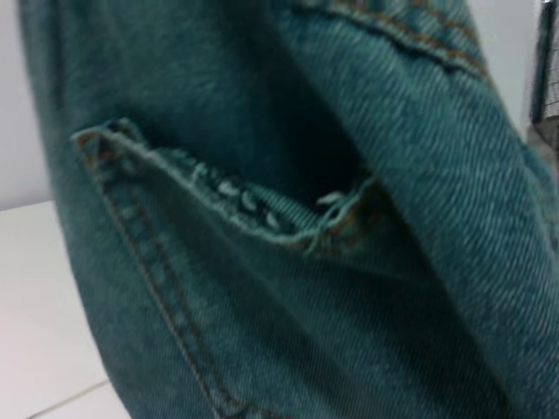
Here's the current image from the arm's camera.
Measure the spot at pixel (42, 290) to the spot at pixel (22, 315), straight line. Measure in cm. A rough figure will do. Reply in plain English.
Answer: The direct distance between the spot at pixel (42, 290) and the spot at pixel (22, 315) works out to 6 centimetres.
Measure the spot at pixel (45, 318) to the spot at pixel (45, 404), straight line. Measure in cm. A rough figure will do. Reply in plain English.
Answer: The direct distance between the spot at pixel (45, 318) and the spot at pixel (45, 404) works out to 14 centimetres.
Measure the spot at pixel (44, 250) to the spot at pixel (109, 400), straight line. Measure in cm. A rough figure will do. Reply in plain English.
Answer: The direct distance between the spot at pixel (44, 250) and the spot at pixel (109, 400) works out to 37 centimetres.
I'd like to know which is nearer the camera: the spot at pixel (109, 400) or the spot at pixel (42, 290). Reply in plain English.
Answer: Of the spot at pixel (109, 400) and the spot at pixel (42, 290), the shallower in depth is the spot at pixel (109, 400).
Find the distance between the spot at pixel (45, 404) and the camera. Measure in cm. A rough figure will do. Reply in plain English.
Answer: The distance between the lens and the spot at pixel (45, 404) is 38 centimetres.
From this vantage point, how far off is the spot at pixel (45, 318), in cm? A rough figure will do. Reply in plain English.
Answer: The distance between the lens and the spot at pixel (45, 318) is 51 centimetres.
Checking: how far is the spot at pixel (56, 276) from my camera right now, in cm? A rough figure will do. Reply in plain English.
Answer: The spot at pixel (56, 276) is at a depth of 61 centimetres.
